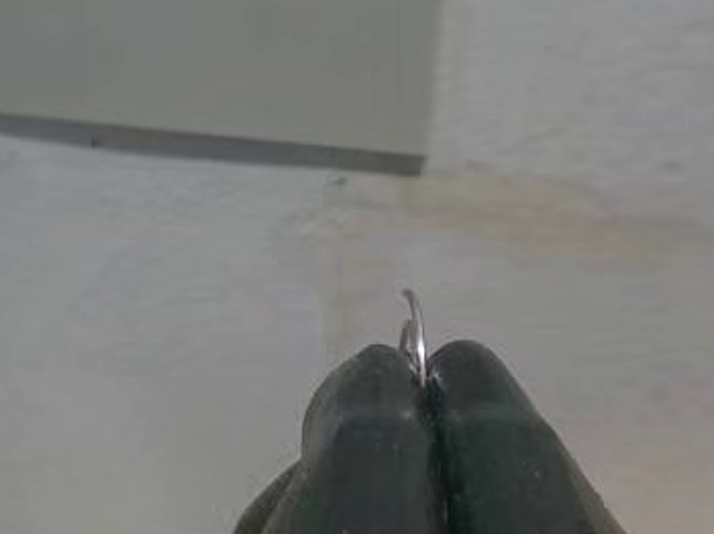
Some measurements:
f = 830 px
### Find the depth of the spot at (5, 376).
40.8 cm

### how about the spot at (694, 60), is it farther than 60 cm from the camera
no

### What's the depth to the spot at (103, 471)?
41.4 cm

### Is the spot at (504, 219) more distant from the camera than 19 cm?
yes

